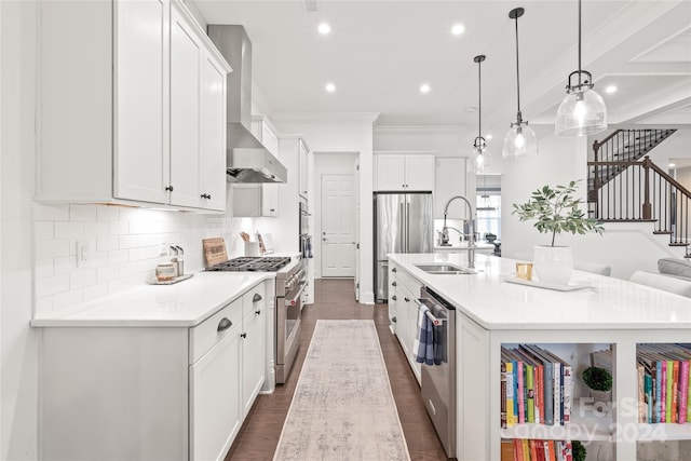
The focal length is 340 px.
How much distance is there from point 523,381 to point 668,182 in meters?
6.77

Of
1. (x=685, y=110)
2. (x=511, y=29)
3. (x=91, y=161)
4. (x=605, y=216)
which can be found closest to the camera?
(x=91, y=161)

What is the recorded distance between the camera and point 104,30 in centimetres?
131

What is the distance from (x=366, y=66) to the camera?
389cm

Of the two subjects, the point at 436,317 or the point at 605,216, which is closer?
the point at 436,317

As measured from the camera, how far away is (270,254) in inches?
167

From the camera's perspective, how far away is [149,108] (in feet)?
5.04

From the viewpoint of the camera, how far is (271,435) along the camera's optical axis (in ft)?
6.63

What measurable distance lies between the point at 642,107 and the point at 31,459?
6898 millimetres

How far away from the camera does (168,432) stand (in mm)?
1327

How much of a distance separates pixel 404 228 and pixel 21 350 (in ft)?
15.7

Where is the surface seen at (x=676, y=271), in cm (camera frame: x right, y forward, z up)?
(357, 363, -44)

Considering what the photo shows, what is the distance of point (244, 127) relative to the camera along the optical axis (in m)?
2.94

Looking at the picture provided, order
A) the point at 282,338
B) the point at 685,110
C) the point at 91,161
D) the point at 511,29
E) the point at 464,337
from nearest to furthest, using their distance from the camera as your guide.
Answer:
the point at 91,161
the point at 464,337
the point at 282,338
the point at 511,29
the point at 685,110

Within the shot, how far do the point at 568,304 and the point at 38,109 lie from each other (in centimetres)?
241

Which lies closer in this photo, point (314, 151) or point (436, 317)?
point (436, 317)

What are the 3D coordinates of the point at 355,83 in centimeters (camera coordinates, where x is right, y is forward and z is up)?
(13, 435, 190)

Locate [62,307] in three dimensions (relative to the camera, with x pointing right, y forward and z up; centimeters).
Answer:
(-122, 145, -33)

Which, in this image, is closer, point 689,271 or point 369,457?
point 369,457

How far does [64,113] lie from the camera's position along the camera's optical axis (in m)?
1.33

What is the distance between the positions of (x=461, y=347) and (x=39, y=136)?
2011 mm

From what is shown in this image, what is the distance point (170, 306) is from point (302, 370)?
1671 millimetres

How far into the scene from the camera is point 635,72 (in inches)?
143
